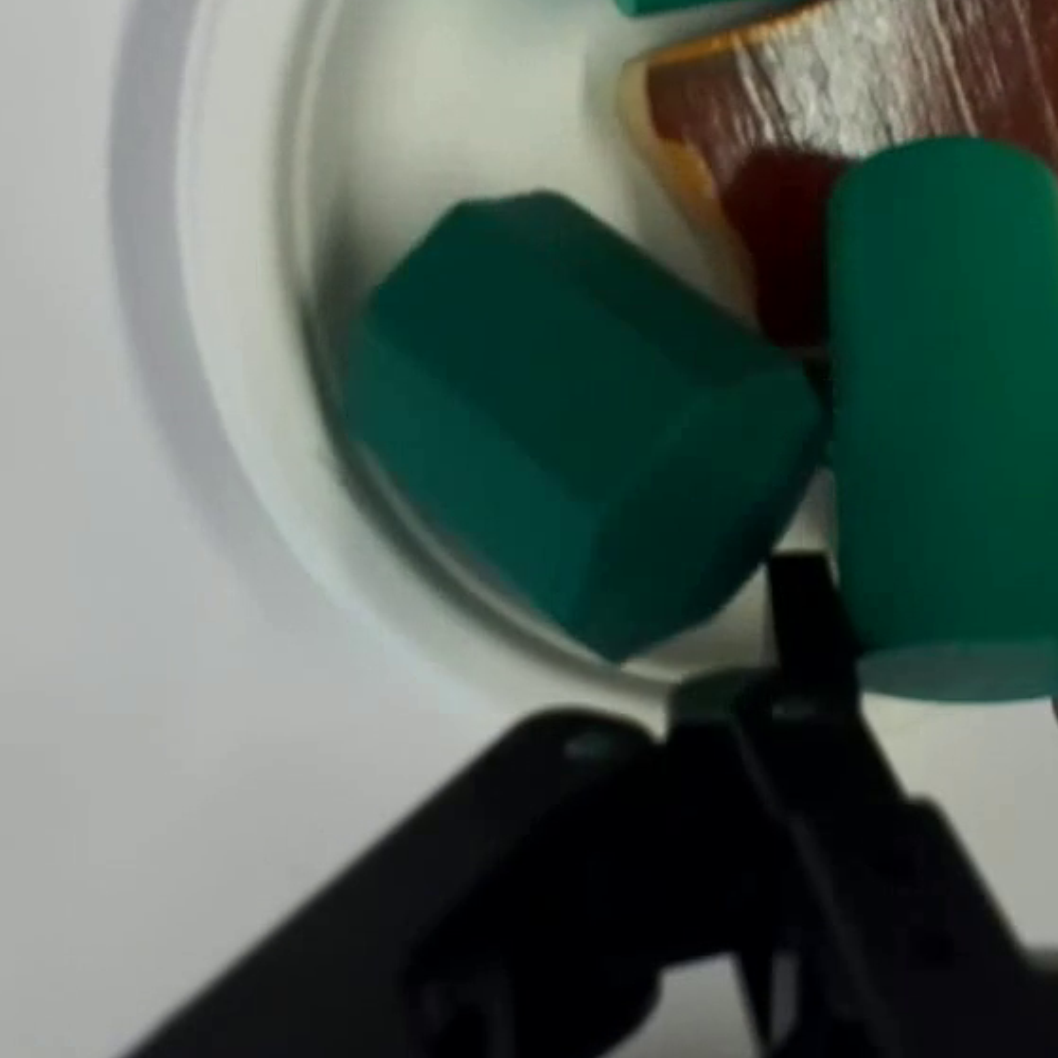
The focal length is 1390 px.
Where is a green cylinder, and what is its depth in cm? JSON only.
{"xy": [964, 375], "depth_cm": 15.1}
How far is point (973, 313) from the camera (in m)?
0.154
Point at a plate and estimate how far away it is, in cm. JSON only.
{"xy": [245, 186], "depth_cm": 16.2}
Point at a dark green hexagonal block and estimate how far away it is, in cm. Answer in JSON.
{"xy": [587, 432], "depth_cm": 14.4}
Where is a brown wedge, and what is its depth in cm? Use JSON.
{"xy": [873, 72], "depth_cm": 17.3}
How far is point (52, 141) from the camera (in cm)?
15.8
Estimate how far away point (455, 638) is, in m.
0.180
